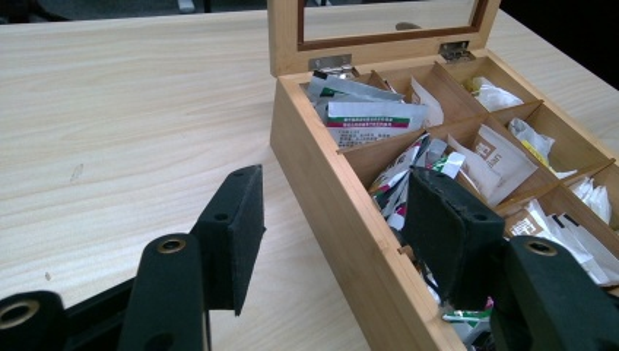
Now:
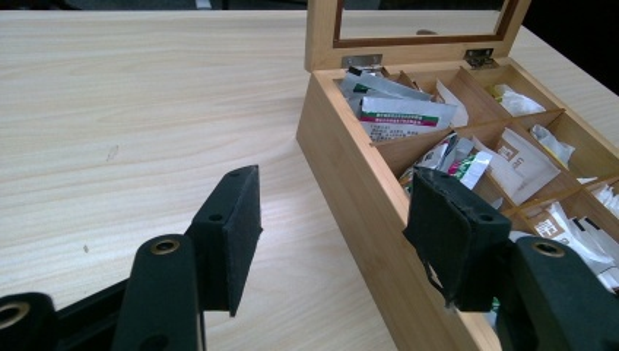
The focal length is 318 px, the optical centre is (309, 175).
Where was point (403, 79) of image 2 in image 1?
[374, 79]
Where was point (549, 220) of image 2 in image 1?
[527, 218]
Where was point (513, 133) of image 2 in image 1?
[489, 129]
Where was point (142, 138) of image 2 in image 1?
[108, 154]
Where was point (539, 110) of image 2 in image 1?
[517, 103]
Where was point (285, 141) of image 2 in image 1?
[258, 148]
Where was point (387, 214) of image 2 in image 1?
[355, 223]
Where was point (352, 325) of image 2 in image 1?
[329, 338]
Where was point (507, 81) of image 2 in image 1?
[485, 73]
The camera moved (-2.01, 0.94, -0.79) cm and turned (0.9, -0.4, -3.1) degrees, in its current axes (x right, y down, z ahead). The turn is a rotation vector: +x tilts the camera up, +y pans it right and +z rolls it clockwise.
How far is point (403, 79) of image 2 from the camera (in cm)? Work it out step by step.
Match in image 1: (374, 79)
Lens distortion: small
Corrected for the turn = (374, 79) rotated by (-0.9, 0.4, 3.1) degrees = (381, 88)
Shift in x = 381 − 403 = -22 px
Pixels from centre = 381 − 309 = 72 px
Depth = (focal length × move right − pixels from centre × move ahead) / shift = (318 × (-2.01) − 72 × (-0.79)) / (-22) = (-639.18 − (-56.88)) / (-22) = -582.3 / (-22) = 26.5 cm
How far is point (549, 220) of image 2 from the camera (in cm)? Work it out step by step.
Match in image 1: (527, 218)
Lens distortion: small
Corrected for the turn = (527, 218) rotated by (-0.9, 0.4, 3.1) degrees = (528, 235)
Shift in x = 528 − 549 = -21 px
Pixels from centre = 528 − 309 = 219 px
Depth = (focal length × move right − pixels from centre × move ahead) / shift = (318 × (-2.01) − 219 × (-0.79)) / (-21) = (-639.18 − (-173.01)) / (-21) = -466.17 / (-21) = 22.2 cm
